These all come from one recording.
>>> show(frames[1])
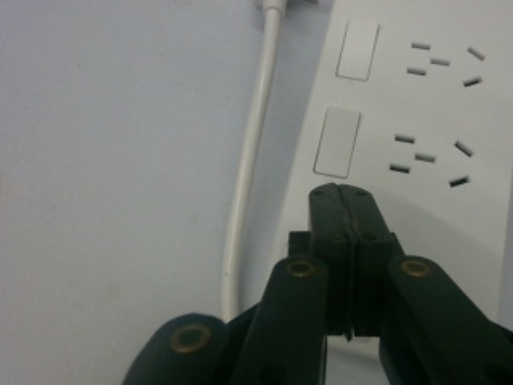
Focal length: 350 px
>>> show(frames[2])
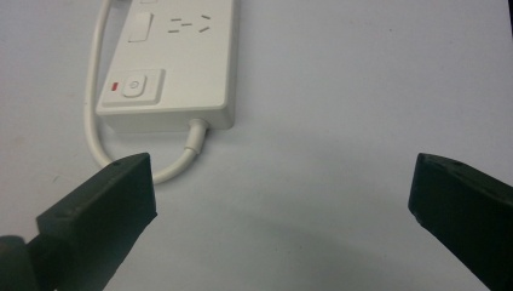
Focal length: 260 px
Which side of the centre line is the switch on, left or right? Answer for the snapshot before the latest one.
Right
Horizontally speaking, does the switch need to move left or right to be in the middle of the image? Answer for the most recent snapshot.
Right
